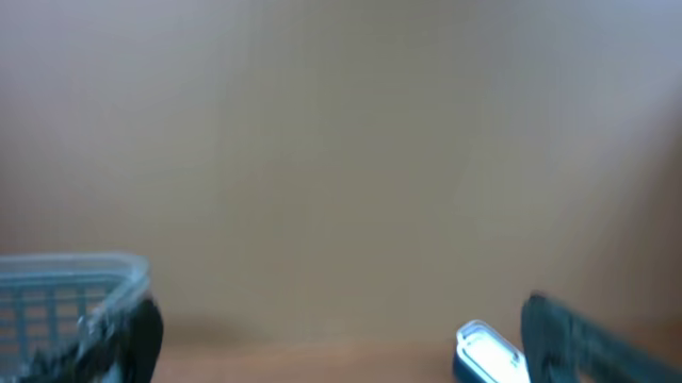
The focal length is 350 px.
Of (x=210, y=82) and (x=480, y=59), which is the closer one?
(x=210, y=82)

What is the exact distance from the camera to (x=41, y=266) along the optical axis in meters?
0.409

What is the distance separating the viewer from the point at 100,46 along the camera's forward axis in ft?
1.791

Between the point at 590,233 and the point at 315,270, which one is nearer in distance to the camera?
the point at 315,270

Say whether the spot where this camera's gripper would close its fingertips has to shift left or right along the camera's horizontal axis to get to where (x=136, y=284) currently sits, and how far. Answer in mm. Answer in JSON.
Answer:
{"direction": "left", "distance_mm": 243}

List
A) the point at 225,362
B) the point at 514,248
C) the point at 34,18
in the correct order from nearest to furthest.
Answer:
the point at 34,18 → the point at 225,362 → the point at 514,248

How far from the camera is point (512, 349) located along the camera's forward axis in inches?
22.92

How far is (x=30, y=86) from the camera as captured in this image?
0.546 meters

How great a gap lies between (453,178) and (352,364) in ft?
1.327

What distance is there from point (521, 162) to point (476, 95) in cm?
16.3

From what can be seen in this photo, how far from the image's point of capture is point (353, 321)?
0.704 metres

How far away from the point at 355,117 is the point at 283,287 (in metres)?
0.351

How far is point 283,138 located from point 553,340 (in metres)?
0.568

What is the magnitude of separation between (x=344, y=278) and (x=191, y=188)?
13.05 inches

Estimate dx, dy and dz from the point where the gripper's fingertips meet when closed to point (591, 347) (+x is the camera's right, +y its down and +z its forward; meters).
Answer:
(0.053, -0.002, -0.025)

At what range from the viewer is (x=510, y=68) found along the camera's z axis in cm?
63.1

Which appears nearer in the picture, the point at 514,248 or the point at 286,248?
the point at 286,248

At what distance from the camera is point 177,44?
0.558 metres

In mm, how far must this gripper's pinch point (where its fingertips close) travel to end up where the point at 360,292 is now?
621

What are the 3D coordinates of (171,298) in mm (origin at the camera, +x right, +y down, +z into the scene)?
(-321, 200, 647)

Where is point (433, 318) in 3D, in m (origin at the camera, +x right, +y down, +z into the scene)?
(0.193, 0.266, 0.725)

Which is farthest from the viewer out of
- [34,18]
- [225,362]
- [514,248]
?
[514,248]

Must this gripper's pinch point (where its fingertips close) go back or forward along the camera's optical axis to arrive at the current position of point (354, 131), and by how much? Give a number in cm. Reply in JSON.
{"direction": "forward", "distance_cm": 52.8}

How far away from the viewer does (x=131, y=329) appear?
0.261 feet

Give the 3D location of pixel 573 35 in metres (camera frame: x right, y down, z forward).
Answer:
(0.430, -0.290, 0.633)

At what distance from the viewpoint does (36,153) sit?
1.864 ft

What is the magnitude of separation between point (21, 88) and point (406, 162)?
0.648m
